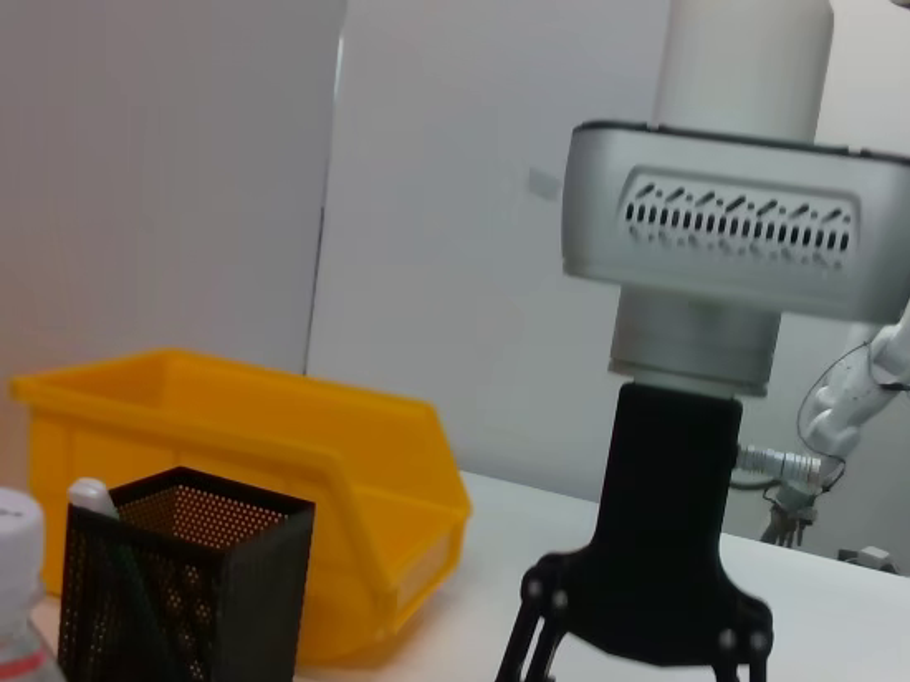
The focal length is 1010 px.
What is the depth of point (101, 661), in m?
0.399
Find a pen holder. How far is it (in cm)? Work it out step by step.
Position in the image: (182, 588)
Edge pixels: (62, 618), (297, 646)
Size in the image = √((297 - 62)² + (646 - 618)²) = 237 px
Physical size ≈ 9.6 cm
Depth = focal length × physical size / size in the image = 1010 × 9.6 / 237 = 40.9 cm
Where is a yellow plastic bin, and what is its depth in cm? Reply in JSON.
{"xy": [361, 454], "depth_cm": 61.4}
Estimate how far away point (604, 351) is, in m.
0.885
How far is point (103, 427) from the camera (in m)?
0.509
